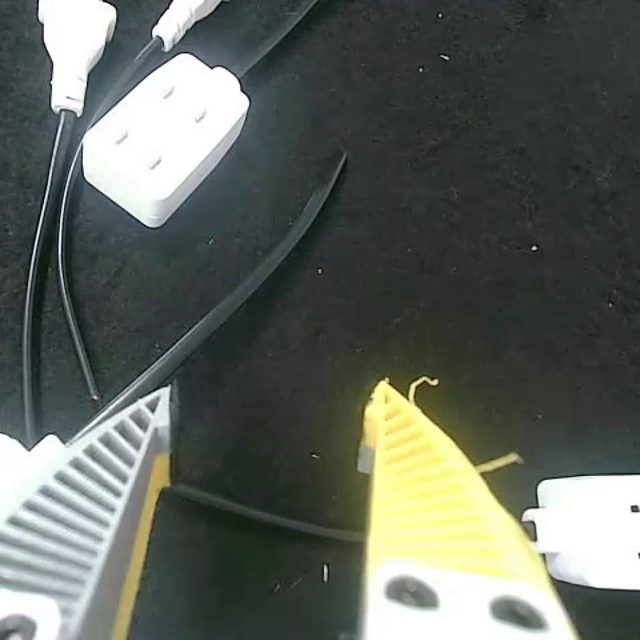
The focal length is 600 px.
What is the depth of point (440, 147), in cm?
21.5
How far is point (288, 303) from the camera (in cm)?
18.3
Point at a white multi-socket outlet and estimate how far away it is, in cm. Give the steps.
Position in the image: (159, 143)
Edges: (108, 196), (226, 69)
Size in the image = sqrt((226 - 108)^2 + (196 - 69)^2) = 173 px
Actual size ≈ 5.4 cm
Depth = focal length * actual size / size in the image = 600 * 5.4 / 173 = 18.7 cm
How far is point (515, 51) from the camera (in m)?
0.240
